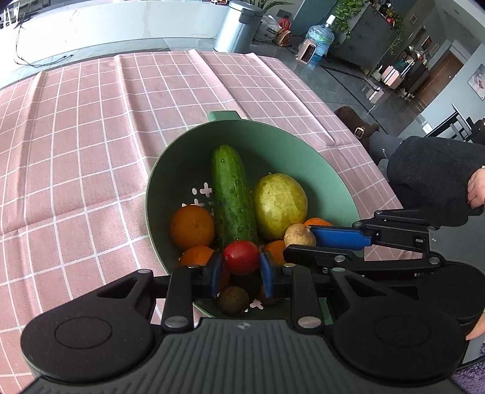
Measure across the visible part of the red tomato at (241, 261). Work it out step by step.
True size ≈ 2.2 cm
Edge pixels: (241, 240), (241, 275)
Size in the image = 275 - 240 = 35 px
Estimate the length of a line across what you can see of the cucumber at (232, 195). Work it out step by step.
True size ≈ 3.3 cm
Edge pixels: (214, 198), (250, 194)
Size in the image = √((250 - 214)² + (198 - 194)²) = 36 px
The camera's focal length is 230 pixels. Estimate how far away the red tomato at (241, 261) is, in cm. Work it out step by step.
Depth = focal length · true size / size in the image = 230 · 2.2 / 35 = 14.5 cm
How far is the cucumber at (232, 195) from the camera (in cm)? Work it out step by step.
Depth = focal length · true size / size in the image = 230 · 3.3 / 36 = 21.1 cm
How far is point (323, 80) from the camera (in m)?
1.71
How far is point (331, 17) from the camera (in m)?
1.56
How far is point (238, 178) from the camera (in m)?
0.20
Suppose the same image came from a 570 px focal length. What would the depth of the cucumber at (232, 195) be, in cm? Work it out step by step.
Depth = focal length · true size / size in the image = 570 · 3.3 / 36 = 52.2 cm
